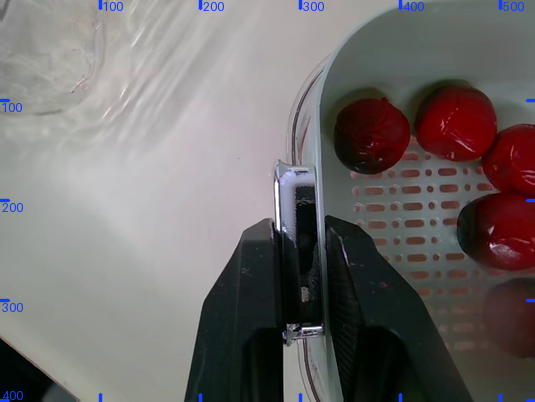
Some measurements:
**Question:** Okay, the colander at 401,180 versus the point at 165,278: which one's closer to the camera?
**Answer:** the colander at 401,180

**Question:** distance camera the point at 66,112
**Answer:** 209 millimetres

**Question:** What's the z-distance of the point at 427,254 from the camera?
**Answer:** 143 millimetres

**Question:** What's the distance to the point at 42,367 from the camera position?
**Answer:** 201 millimetres

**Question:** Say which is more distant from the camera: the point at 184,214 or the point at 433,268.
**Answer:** the point at 184,214

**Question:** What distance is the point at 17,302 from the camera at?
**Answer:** 204 millimetres

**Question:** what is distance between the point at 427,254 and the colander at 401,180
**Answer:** 34 millimetres

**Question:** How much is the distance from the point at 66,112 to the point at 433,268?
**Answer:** 229 millimetres

